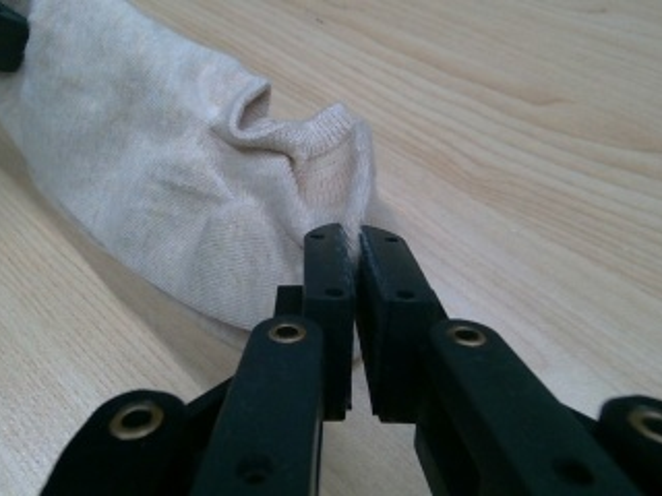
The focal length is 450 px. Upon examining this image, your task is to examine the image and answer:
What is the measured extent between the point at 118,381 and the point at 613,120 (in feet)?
0.760

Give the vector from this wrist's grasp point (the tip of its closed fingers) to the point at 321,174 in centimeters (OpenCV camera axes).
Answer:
(-0.7, -2.6, 0.5)

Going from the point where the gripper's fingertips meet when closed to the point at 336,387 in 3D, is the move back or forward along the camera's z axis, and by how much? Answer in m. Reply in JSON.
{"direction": "back", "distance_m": 0.037}

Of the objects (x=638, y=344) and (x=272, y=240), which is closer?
(x=272, y=240)

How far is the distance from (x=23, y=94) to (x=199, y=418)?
6.25 inches

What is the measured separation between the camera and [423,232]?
171 mm

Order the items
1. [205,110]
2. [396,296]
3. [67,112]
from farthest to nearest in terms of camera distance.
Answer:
[67,112] → [205,110] → [396,296]

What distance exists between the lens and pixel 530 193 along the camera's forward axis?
0.601 ft

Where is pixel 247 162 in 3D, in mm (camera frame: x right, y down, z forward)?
(-23, -24, 124)

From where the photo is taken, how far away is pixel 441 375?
0.064 meters

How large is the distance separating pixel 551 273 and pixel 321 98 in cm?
12.8

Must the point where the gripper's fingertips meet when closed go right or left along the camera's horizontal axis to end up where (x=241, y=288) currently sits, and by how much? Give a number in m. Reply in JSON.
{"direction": "left", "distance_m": 0.026}

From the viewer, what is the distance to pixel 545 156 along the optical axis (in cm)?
19.6

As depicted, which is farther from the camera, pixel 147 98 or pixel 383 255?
pixel 147 98

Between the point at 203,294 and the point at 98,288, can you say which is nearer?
the point at 203,294

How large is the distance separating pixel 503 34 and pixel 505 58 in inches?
0.96

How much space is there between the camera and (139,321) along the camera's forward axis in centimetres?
14.8

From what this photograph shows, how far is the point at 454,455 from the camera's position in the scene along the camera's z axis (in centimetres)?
6.2

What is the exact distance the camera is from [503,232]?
17.2 centimetres

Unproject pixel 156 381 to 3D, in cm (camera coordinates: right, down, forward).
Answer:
(-5.4, 4.1, 13.7)

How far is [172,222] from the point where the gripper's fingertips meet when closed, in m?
0.060

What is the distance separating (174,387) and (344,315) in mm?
84

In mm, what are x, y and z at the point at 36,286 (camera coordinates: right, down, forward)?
(-105, 14, 155)

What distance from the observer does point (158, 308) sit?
150 mm

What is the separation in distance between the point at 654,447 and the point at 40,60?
0.195 metres

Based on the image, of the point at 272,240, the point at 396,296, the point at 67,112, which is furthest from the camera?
the point at 67,112

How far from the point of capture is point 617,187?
186 mm
